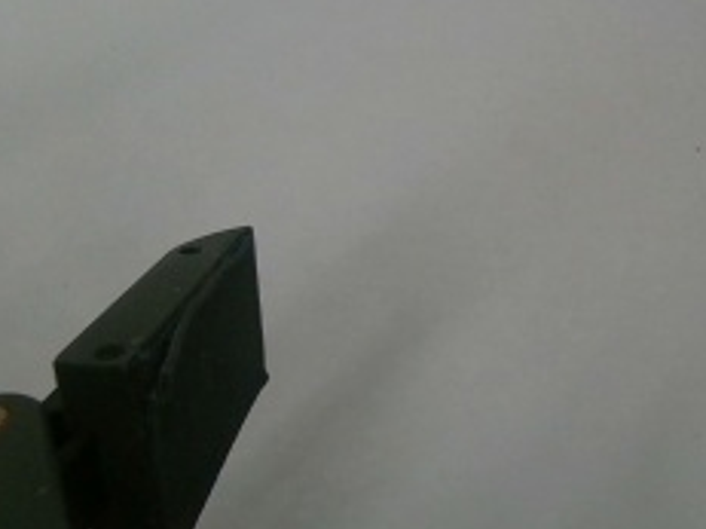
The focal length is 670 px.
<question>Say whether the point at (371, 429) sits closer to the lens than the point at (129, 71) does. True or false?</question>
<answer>True</answer>
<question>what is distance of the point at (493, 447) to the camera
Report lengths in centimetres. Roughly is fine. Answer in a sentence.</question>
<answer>The depth is 16 cm.</answer>
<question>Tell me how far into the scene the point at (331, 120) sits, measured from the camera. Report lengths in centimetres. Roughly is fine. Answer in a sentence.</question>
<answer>It's roughly 19 cm from the lens.</answer>
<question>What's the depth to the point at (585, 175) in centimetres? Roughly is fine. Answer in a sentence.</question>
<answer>The depth is 20 cm.</answer>
